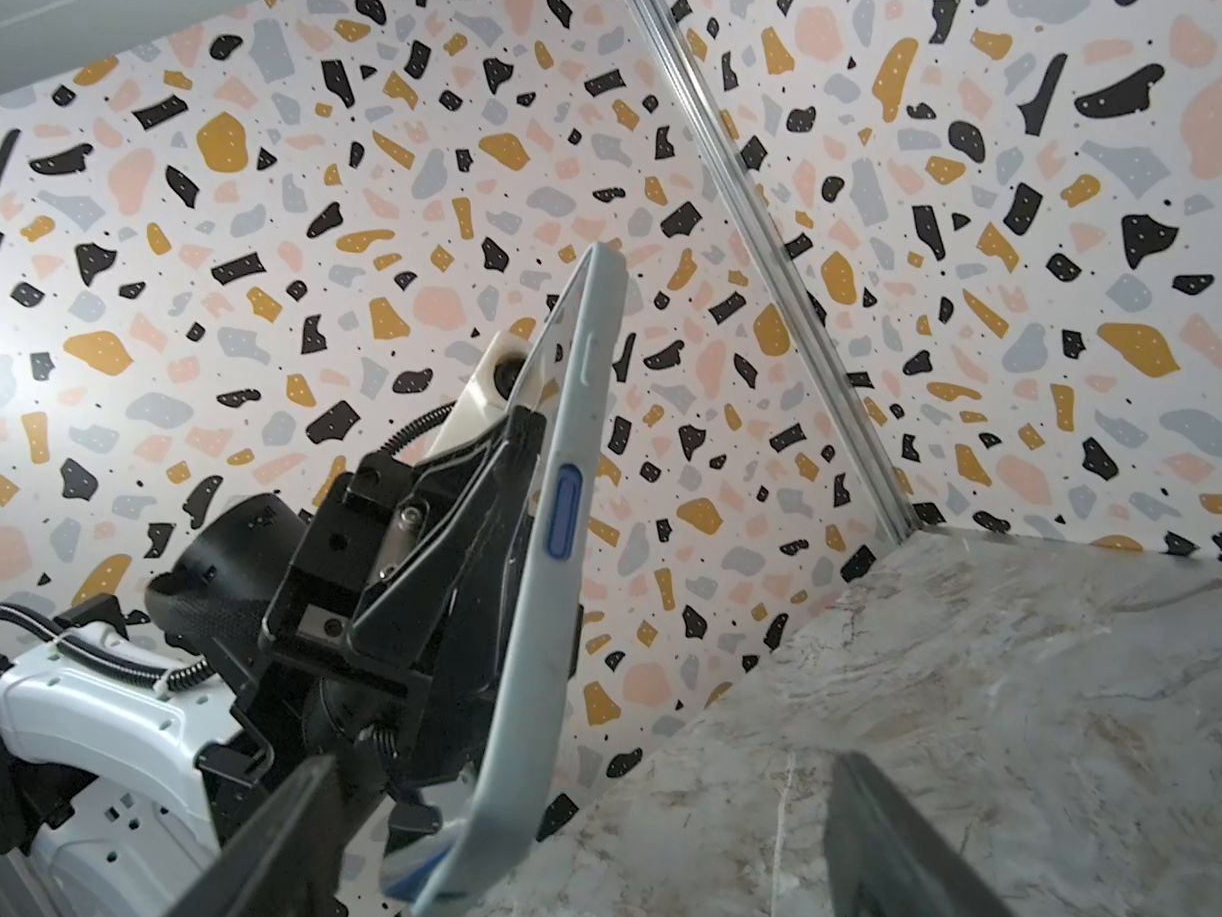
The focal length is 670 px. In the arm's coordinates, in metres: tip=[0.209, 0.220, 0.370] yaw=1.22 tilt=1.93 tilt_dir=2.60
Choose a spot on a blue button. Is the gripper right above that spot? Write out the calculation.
Blue button: at (564, 519)
Going straight down, the gripper lands: below the picture
Offset right in the picture ≈ 0.010 m
Offset up in the picture ≈ 0.032 m
Picture right, in the arm's axes = (cos(yaw), sin(yaw)) = (cos(1.22), sin(1.22)) = (0.344, 0.939)
Picture up, in the arm's axes = (-sin(yaw), cos(yaw)) = (-0.939, 0.344)
Move = offset right · picture right + offset up · picture up = 0.010 · (0.344, 0.939) + 0.032 · (-0.939, 0.344) = (-0.027, 0.020) m
Goal = tip + move = (0.209, 0.220) + (-0.027, 0.020) = (0.182, 0.240) m
Length of the move = √((-0.027)² + 0.020²) = 0.034 m
Lined up (within 0.02 m)? 0.034 ≥ 0.02, so no
